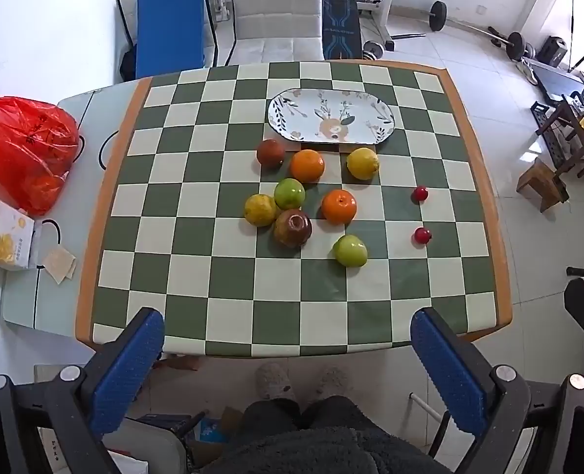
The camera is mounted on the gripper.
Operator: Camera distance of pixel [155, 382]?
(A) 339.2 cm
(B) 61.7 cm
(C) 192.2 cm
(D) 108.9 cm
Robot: D
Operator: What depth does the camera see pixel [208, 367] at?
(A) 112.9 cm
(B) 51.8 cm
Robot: A
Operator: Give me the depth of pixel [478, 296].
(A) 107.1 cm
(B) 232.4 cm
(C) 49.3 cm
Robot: C
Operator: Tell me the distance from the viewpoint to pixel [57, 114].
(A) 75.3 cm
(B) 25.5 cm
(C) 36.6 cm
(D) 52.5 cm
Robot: D
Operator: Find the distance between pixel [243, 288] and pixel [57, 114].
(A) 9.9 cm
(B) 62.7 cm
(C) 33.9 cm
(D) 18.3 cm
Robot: B
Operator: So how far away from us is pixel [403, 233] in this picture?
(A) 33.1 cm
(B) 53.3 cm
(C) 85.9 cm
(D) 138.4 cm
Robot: B
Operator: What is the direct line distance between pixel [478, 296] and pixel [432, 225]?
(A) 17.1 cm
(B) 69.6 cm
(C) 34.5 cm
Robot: A
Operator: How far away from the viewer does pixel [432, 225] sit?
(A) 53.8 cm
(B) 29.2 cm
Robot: A
